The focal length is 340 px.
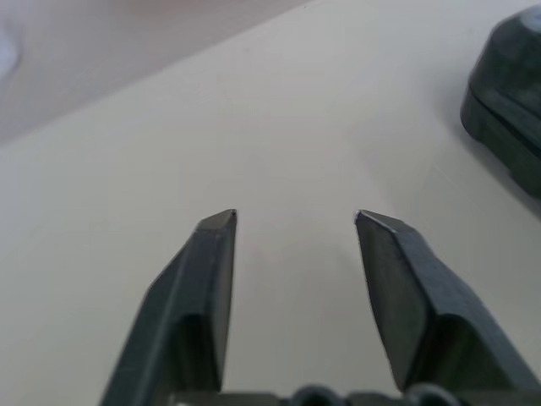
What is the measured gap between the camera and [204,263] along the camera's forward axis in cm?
6.7

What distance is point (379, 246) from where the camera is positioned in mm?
81

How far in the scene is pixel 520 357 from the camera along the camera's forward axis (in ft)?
0.194

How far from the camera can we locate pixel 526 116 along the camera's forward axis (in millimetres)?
142

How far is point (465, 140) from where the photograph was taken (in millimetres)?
172

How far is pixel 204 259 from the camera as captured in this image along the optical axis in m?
0.068

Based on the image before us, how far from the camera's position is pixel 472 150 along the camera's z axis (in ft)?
0.554

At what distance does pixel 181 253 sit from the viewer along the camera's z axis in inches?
2.77
